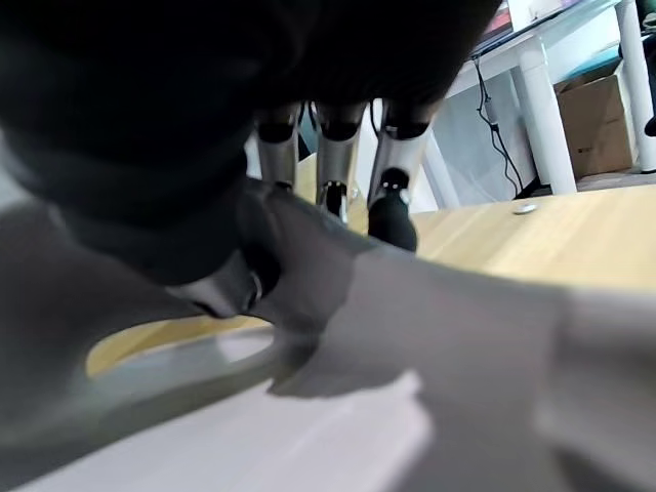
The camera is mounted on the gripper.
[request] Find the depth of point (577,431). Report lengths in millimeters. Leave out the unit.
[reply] 72
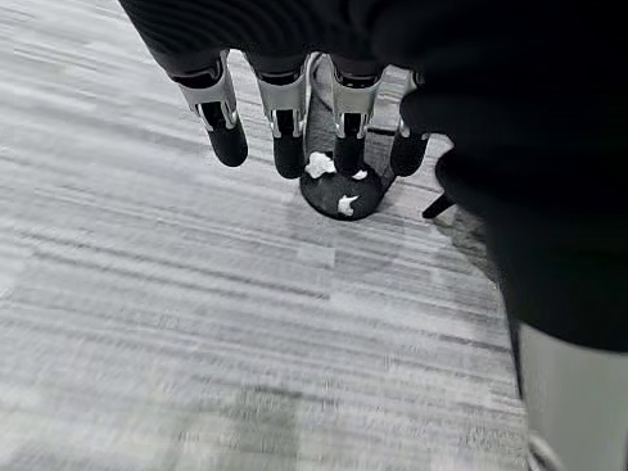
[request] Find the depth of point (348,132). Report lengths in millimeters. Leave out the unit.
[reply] 187
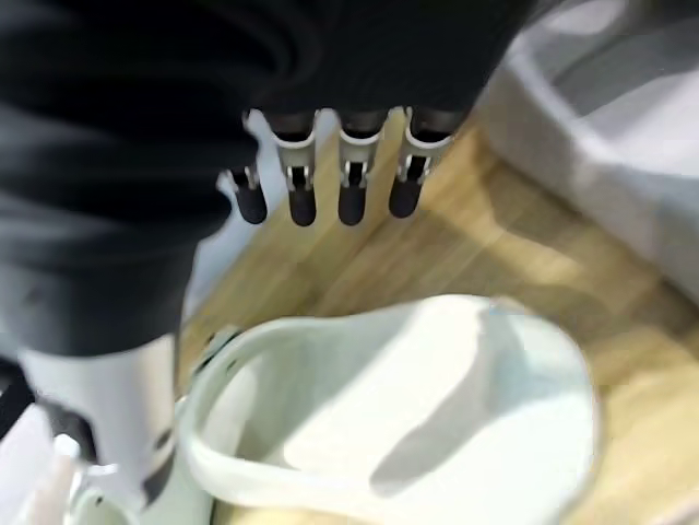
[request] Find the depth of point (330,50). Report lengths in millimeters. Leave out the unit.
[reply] 60
